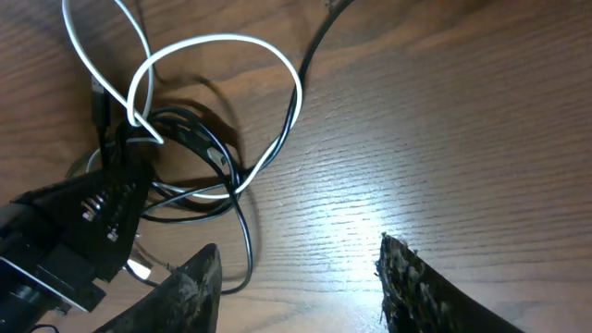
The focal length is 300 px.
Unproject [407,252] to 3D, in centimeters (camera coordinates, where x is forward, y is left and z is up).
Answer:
(8.4, -3.2, -2.5)

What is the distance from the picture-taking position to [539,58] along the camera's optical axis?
0.516 feet

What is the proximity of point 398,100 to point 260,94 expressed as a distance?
0.301 feet

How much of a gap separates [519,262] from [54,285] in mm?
285

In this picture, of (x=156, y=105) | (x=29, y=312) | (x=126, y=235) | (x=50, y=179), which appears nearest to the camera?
(x=29, y=312)

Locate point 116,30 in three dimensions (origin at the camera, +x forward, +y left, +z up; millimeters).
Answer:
(227, 135, 103)

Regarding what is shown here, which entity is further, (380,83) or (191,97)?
(191,97)

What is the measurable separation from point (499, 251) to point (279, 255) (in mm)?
160

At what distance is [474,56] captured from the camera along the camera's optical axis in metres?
0.166

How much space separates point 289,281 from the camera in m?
0.260

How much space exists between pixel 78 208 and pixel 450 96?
0.240 metres

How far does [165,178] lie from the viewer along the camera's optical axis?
0.860ft

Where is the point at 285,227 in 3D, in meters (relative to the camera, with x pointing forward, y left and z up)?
(0.242, 0.006, -0.050)

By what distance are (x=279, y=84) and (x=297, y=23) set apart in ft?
0.130

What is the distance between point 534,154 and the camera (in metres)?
0.173

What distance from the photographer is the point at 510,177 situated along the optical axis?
18.1 centimetres

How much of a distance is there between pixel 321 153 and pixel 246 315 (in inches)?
7.35

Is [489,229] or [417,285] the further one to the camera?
[489,229]

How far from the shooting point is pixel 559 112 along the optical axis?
162mm

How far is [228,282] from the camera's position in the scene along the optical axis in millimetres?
282

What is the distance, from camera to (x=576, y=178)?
17.0cm

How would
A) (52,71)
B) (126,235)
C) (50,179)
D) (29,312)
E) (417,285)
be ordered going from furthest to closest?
1. (50,179)
2. (52,71)
3. (126,235)
4. (29,312)
5. (417,285)

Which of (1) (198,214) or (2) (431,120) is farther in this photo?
(1) (198,214)
